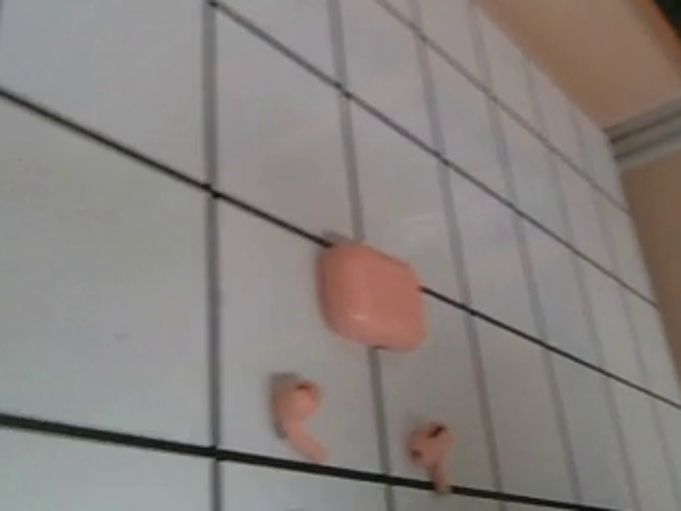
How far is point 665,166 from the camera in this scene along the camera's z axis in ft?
3.020

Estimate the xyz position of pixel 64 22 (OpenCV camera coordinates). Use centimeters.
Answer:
(-9.9, -8.3, 29.4)

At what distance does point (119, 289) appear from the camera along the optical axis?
0.276 metres

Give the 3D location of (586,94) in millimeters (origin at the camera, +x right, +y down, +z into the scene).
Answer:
(257, -168, 858)

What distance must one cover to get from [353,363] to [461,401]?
0.301ft

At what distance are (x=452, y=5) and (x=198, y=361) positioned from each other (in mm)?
436

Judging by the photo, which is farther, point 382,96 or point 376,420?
point 382,96

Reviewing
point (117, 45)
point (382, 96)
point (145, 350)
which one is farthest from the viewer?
point (382, 96)

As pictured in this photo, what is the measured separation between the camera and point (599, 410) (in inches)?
23.18

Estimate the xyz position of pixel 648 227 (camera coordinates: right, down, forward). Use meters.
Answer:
(0.337, -0.031, 0.912)

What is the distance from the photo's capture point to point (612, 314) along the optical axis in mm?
687

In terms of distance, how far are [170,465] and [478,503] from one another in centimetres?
19.5

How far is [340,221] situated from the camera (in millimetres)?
399

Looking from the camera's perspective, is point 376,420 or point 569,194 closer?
point 376,420

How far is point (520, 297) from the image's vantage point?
545mm

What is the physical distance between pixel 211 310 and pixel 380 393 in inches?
4.09

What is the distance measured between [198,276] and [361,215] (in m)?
0.130

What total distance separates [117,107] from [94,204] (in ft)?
0.142

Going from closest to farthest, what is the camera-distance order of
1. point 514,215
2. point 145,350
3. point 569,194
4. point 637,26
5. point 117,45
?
point 145,350, point 117,45, point 514,215, point 569,194, point 637,26

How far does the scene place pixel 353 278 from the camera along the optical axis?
359mm

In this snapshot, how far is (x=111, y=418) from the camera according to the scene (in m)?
0.258

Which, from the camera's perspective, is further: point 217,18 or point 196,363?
point 217,18

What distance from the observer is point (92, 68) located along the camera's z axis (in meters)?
0.297
